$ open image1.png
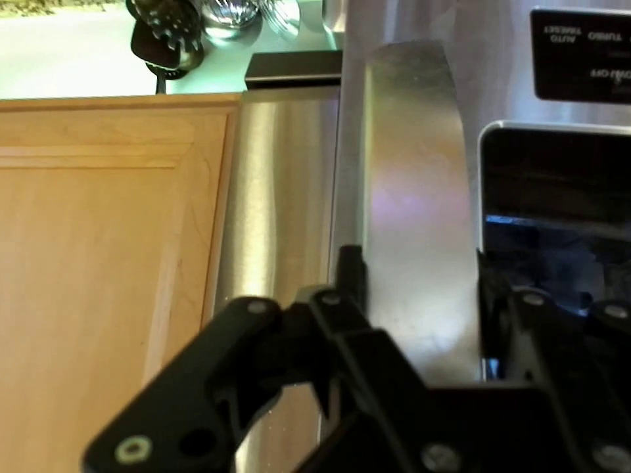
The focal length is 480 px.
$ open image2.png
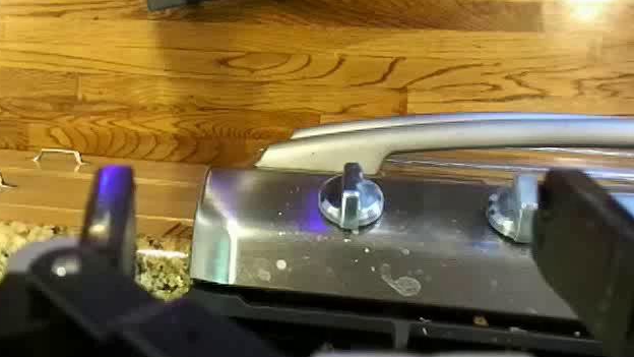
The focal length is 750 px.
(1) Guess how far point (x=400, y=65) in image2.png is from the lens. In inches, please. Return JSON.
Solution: {"result_in": 53.8}
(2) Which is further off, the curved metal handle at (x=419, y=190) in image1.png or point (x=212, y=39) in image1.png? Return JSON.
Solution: {"result": "point (x=212, y=39) in image1.png"}
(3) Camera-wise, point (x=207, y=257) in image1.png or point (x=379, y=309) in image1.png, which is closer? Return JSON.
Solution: {"result": "point (x=379, y=309) in image1.png"}
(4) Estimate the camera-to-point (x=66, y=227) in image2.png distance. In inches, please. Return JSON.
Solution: {"result_in": 24.1}
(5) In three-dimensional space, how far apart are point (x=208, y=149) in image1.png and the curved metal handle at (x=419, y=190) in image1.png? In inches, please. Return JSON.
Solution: {"result_in": 12.2}
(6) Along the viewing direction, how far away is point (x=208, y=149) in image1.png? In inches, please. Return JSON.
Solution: {"result_in": 17.3}
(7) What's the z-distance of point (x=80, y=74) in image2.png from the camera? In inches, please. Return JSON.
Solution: {"result_in": 55.3}
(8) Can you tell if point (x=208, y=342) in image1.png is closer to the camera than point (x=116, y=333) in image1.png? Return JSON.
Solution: {"result": true}
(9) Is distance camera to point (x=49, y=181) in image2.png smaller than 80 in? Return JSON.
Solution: {"result": true}
